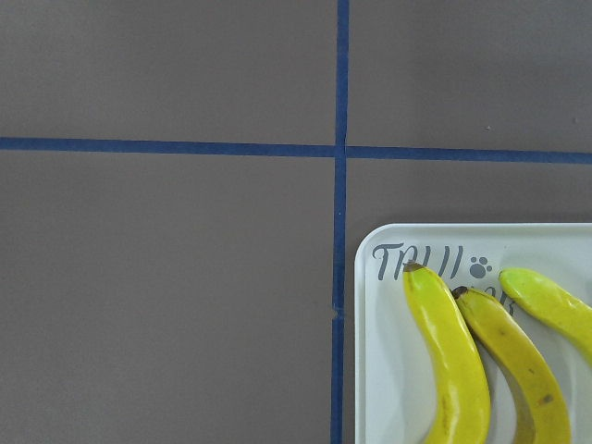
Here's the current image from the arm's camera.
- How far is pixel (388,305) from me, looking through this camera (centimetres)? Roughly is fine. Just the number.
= 36
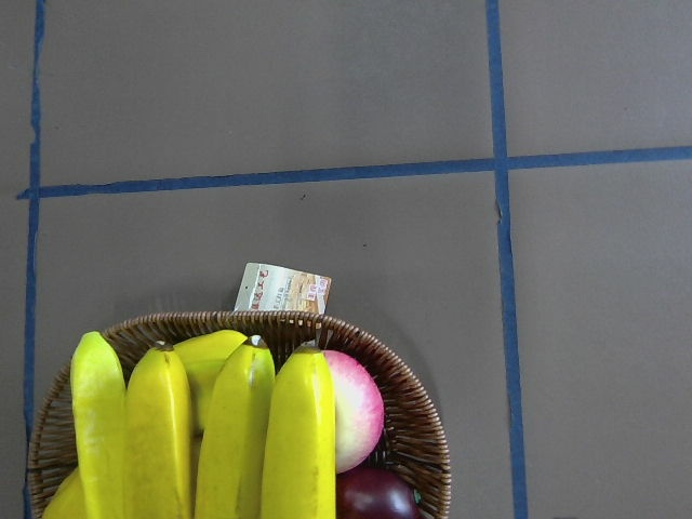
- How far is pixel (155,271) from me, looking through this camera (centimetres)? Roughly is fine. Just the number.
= 43
